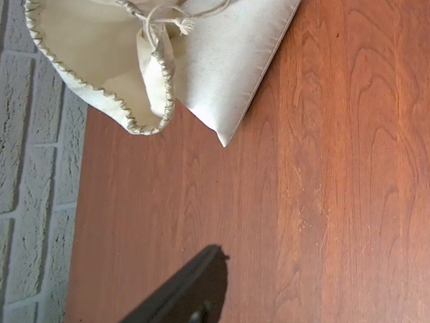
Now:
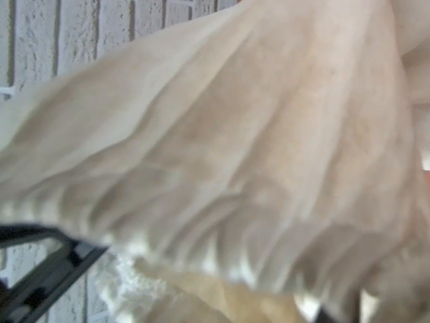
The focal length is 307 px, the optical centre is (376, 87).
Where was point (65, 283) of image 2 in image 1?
moved
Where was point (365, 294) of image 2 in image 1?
moved
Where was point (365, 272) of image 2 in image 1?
moved
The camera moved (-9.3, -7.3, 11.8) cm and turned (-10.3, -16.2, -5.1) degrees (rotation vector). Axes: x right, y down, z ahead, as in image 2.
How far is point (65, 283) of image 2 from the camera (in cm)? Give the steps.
In image 1: it moved, so can't triangulate
Depth by eye ≈ 8.8 cm
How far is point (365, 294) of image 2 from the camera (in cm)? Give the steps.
In image 1: it moved, so can't triangulate
Depth by eye ≈ 7.2 cm
